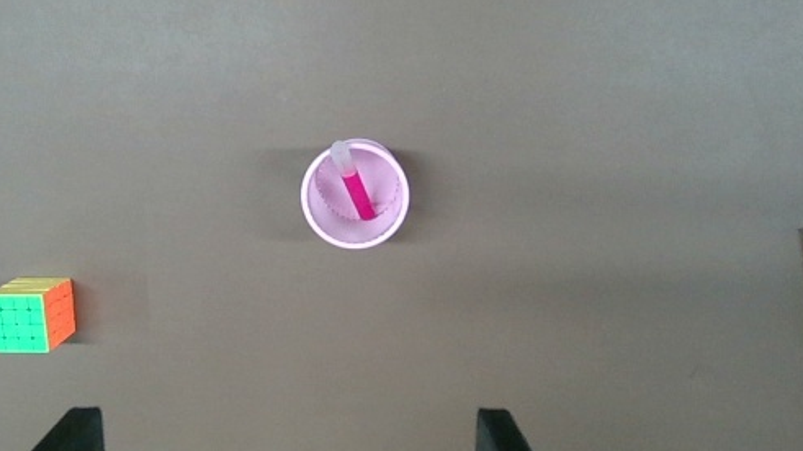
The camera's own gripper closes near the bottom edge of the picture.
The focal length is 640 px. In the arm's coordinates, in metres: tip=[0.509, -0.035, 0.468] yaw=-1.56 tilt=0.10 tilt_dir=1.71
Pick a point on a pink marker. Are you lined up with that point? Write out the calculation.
Pink marker: pixel (342, 157)
Spot straight below the gripper: (361, 235)
Gap right in the image ≈ -0.012 m
Gap up in the image ≈ 0.068 m
Image right, in the arm's axes = (cos(yaw), sin(yaw)) = (cos(-1.56), sin(-1.56)) = (0.011, -1.000)
Image up, in the arm's axes = (-sin(yaw), cos(yaw)) = (1.000, 0.011)
Move = gap right × image right + gap up × image up = -0.012 × (0.011, -1.000) + 0.068 × (1.000, 0.011) = (0.068, 0.013) m
New position = tip + move = (0.509, -0.035) + (0.068, 0.013) = (0.577, -0.022) m
Distance to move = √(0.068² + 0.013²) = 0.069 m
Lined up (within 0.02 m)? 0.069 ≥ 0.02, so no
